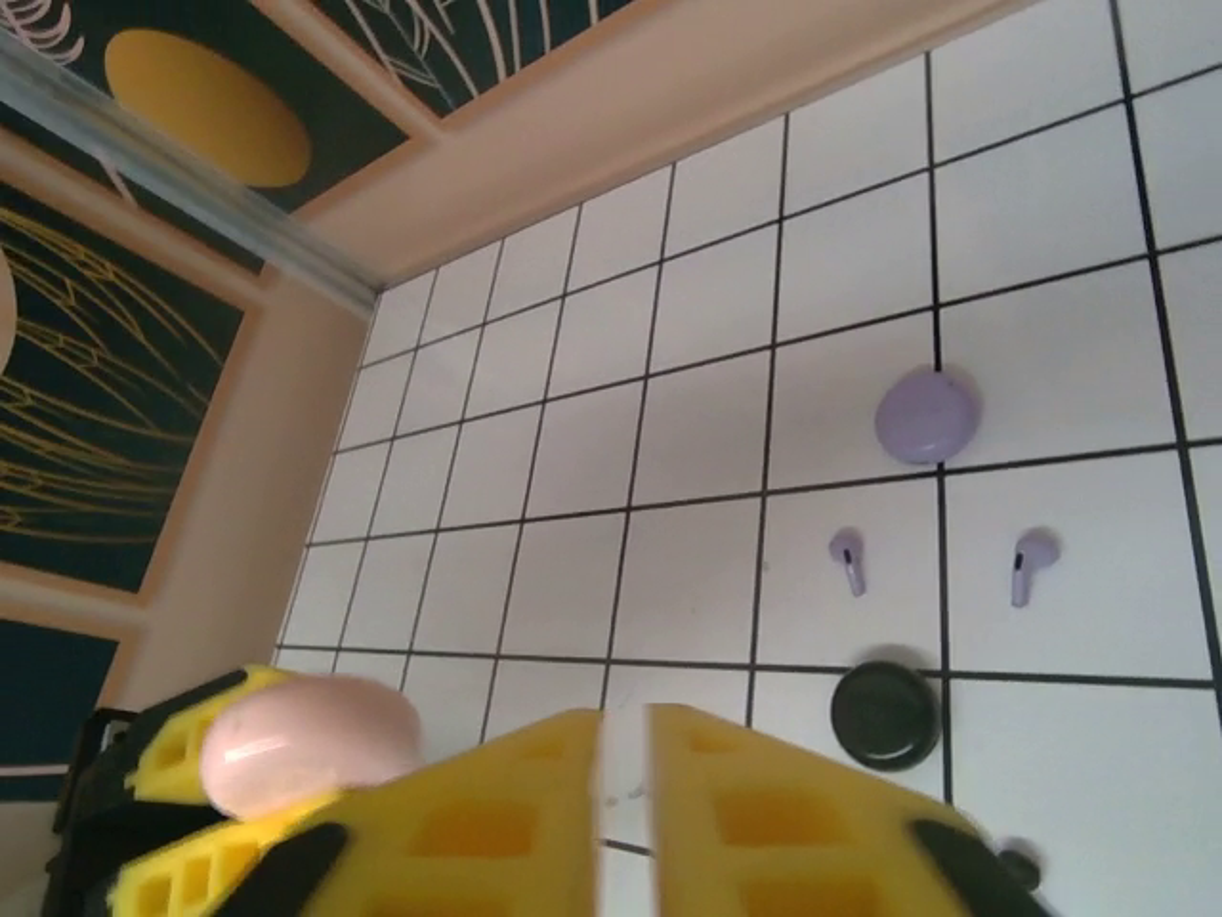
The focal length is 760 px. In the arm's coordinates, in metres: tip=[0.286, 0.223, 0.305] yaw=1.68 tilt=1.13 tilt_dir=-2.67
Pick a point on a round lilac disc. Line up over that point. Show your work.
Round lilac disc: pixel (927, 419)
Spot straight below the gripper: (1078, 854)
Offset right in the image ≈ -0.007 m
Offset up in the image ≈ 0.194 m
Image right, in the arm's axes = (cos(yaw), sin(yaw)) = (cos(1.68), sin(1.68)) = (-0.109, 0.994)
Image up, in the arm's axes = (-sin(yaw), cos(yaw)) = (-0.994, -0.109)
Move = offset right × image right + offset up × image up = -0.007 × (-0.109, 0.994) + 0.194 × (-0.994, -0.109) = (-0.192, -0.028) m
Goal = tip + move = (0.286, 0.223) + (-0.192, -0.028) = (0.094, 0.195) m
Distance to move = √((-0.192)² + (-0.028)²) = 0.194 m
Lined up before moving (within 0.02 m)? 0.194 ≥ 0.02, so no
